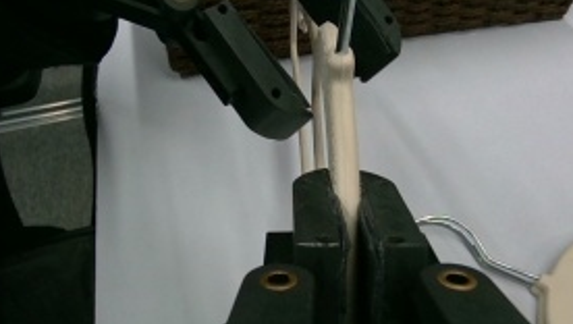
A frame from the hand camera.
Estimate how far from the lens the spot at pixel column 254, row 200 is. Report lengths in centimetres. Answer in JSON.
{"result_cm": 29.2}

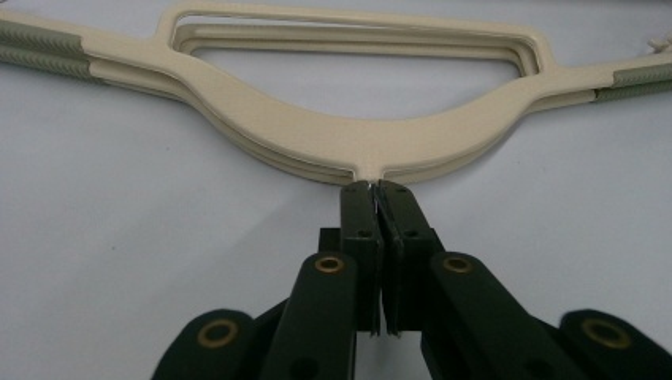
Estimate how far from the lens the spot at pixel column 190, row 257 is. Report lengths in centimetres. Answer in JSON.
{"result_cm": 10.9}

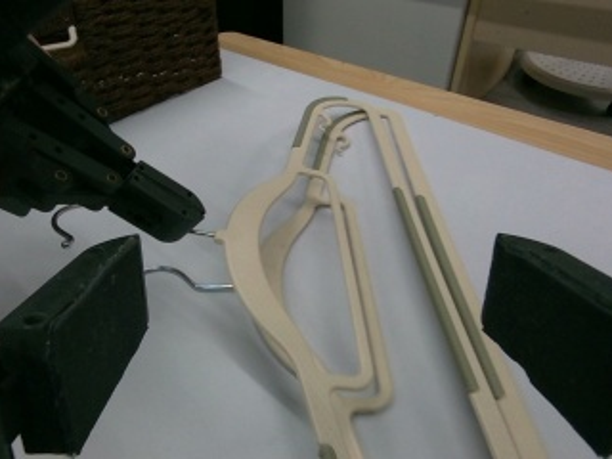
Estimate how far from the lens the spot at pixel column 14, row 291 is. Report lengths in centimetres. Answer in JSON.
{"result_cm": 24.5}

